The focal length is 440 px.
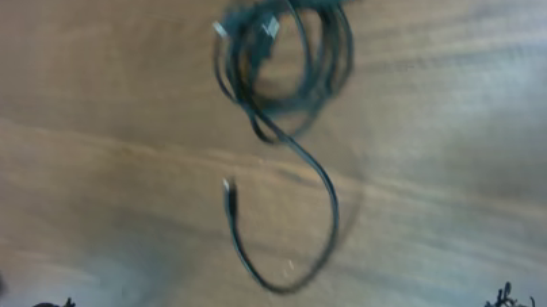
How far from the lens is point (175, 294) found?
1.449 ft

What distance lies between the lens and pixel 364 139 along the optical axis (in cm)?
32.6

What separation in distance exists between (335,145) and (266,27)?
113 millimetres

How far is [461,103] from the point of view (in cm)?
28.8

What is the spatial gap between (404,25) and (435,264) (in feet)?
0.556

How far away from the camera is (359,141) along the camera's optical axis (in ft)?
1.076

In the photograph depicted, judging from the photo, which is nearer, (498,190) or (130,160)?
(498,190)

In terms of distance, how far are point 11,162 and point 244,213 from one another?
1.242ft

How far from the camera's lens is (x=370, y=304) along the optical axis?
1.084 feet

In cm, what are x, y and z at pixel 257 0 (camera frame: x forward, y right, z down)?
(36.9, -1.2, -12.7)

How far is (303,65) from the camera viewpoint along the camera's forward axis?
0.350 meters

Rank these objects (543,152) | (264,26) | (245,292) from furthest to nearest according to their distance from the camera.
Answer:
(245,292)
(264,26)
(543,152)

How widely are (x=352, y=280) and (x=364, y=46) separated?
17.8cm

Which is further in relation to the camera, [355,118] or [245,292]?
[245,292]

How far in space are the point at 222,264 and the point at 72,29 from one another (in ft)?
1.034

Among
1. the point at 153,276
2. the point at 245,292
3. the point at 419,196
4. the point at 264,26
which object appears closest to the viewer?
the point at 419,196

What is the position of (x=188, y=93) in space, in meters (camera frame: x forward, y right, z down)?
(0.416, -0.078, -0.055)

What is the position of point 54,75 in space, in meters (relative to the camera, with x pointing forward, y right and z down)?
(0.526, -0.255, -0.092)

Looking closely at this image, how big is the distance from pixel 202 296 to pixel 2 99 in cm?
39.4

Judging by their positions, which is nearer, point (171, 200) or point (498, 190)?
point (498, 190)

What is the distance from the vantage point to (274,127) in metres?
0.367

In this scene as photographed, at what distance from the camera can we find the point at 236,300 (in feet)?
1.316

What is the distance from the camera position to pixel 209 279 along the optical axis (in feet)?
1.367
